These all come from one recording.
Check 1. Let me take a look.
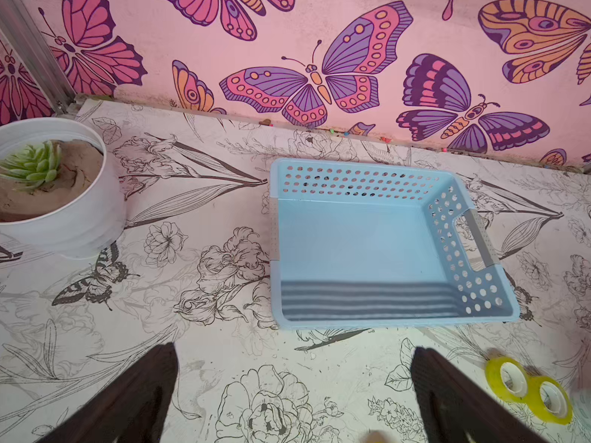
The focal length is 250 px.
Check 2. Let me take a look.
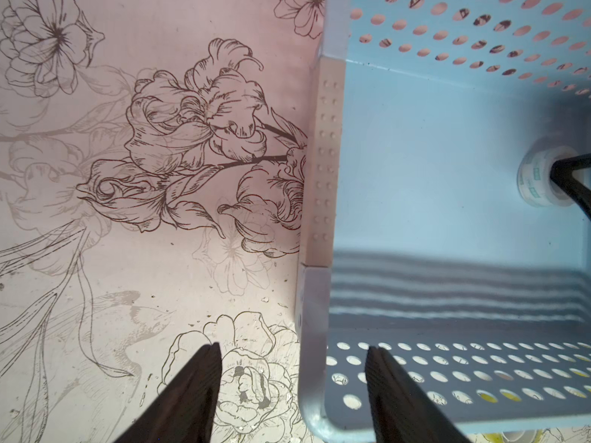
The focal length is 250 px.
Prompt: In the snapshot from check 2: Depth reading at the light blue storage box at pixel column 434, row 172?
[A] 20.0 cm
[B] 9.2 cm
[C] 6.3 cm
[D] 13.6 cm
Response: A

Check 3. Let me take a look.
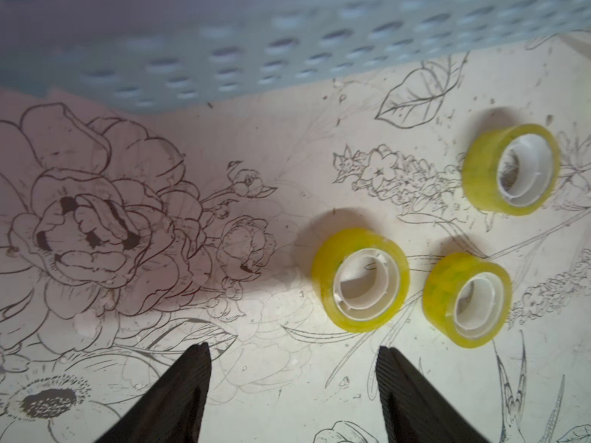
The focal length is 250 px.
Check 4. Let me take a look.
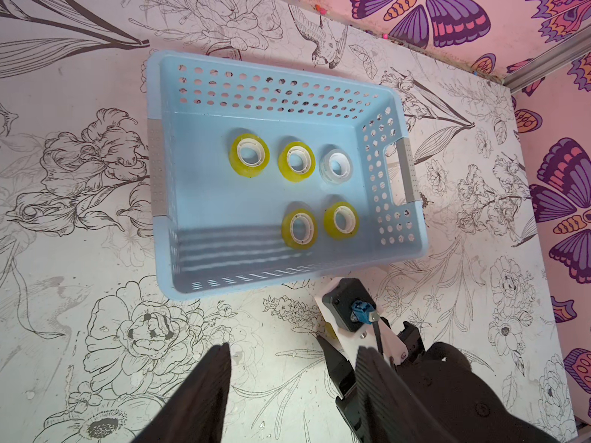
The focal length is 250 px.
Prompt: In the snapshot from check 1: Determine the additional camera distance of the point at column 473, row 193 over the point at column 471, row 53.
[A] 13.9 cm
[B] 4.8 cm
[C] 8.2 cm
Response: C

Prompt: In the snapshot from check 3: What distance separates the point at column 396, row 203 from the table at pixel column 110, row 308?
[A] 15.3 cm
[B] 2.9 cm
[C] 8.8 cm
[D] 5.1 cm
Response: A

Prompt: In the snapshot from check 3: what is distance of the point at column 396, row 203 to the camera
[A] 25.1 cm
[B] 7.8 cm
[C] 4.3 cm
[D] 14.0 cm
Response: D

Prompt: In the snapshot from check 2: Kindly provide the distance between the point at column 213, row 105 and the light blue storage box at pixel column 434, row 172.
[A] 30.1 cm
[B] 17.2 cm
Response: B

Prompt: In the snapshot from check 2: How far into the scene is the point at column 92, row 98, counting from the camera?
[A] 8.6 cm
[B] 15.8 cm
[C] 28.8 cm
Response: B

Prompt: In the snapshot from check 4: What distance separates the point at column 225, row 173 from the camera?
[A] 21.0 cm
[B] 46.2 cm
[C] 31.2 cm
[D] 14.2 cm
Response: C

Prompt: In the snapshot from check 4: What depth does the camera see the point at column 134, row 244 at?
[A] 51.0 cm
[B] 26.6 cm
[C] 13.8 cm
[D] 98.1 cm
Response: B

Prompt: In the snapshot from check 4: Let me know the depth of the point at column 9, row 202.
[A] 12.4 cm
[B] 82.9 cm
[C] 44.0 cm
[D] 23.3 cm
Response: D

